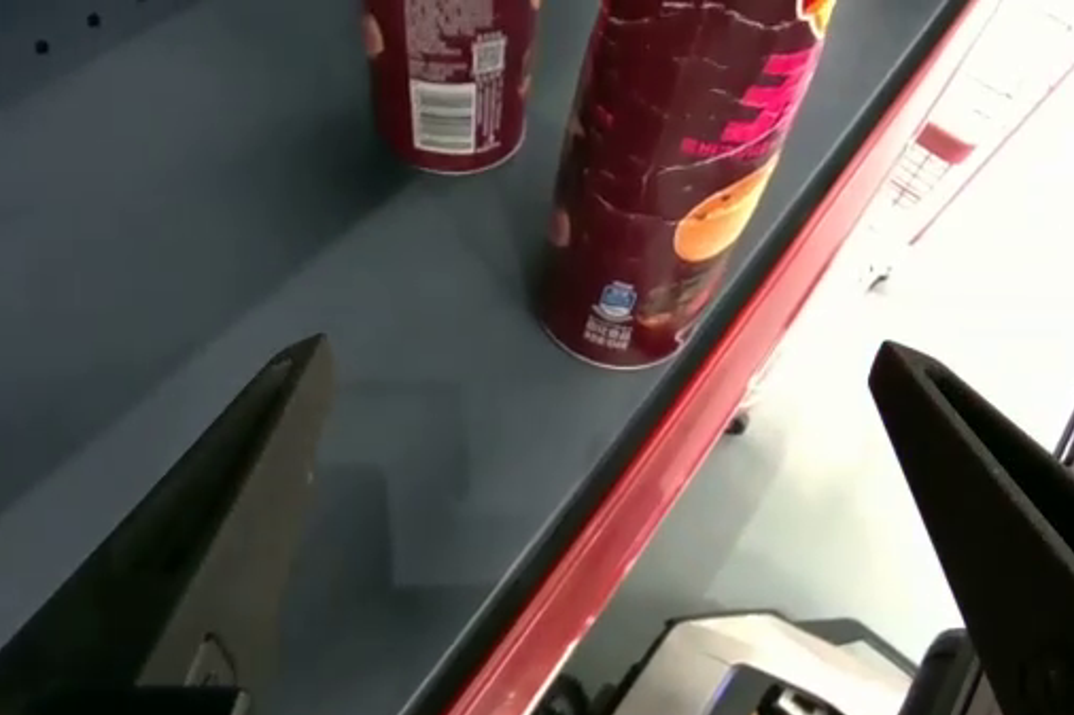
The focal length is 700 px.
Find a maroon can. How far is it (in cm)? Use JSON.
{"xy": [699, 64], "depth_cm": 15.6}
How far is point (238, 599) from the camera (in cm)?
8.5
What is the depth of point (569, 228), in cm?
21.8
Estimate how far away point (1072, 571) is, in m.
0.08
